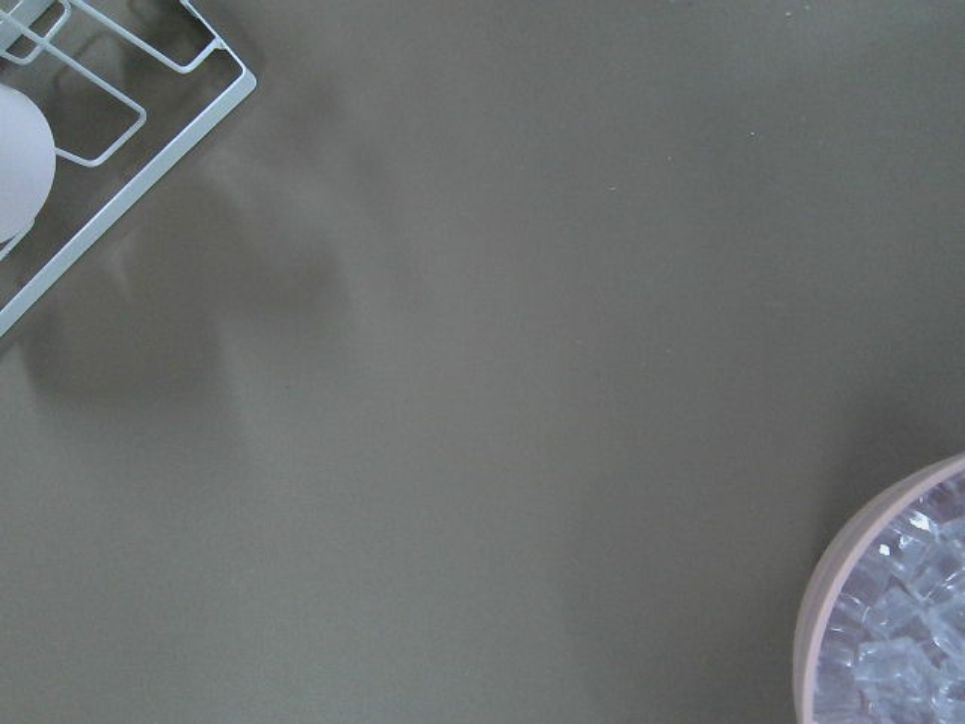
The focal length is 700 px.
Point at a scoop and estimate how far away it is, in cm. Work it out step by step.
Position in the image: (27, 154)
Opposite edges: (27, 98), (27, 227)
Span in pixels = 227 - 98 = 129 px
True span: about 5.6 cm
Distance = focal length * true span / span in pixels = 700 * 5.6 / 129 = 30.4 cm
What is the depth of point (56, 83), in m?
0.402
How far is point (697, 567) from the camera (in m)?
0.345
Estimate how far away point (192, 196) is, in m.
0.389
